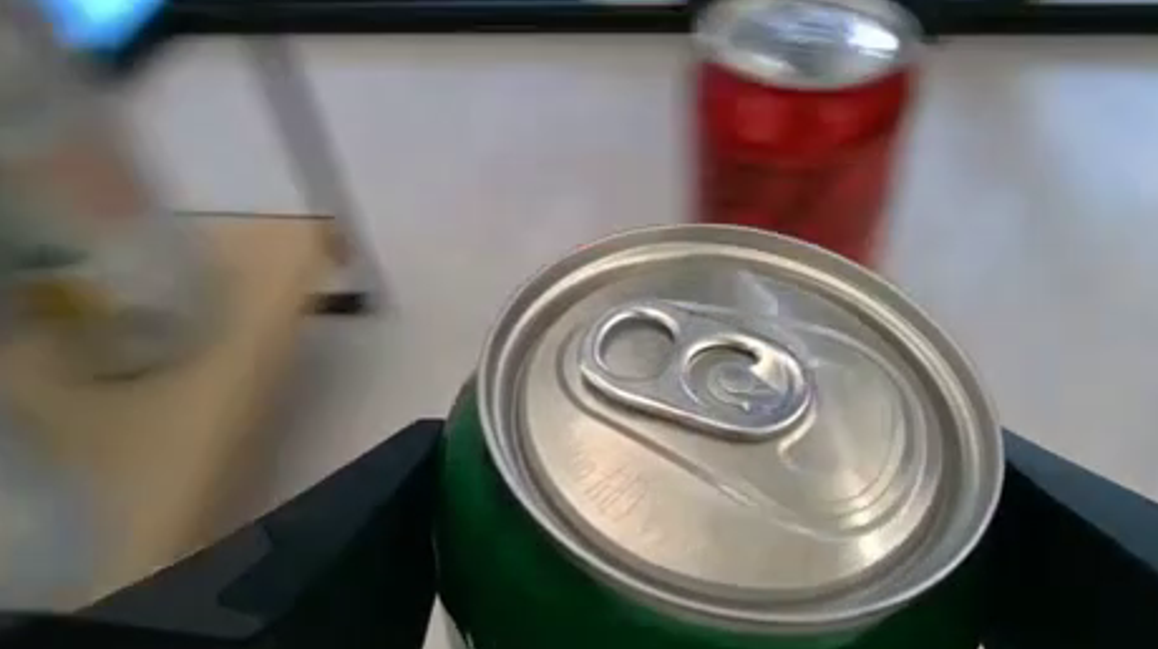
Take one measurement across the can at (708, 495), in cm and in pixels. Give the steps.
Actual size ≈ 5.7 cm
Opposite edges: (439, 495), (998, 495)
Size in the image = 998 - 439 = 559 px
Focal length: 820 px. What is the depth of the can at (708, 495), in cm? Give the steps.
Distance from the camera = focal length × actual size / size in the image = 820 × 5.7 / 559 = 8.4 cm
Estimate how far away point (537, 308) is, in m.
0.093
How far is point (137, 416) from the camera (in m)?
0.248
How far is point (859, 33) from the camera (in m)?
0.217
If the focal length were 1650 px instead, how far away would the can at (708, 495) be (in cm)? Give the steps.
Distance from the camera = focal length × actual size / size in the image = 1650 × 5.7 / 559 = 16.8 cm
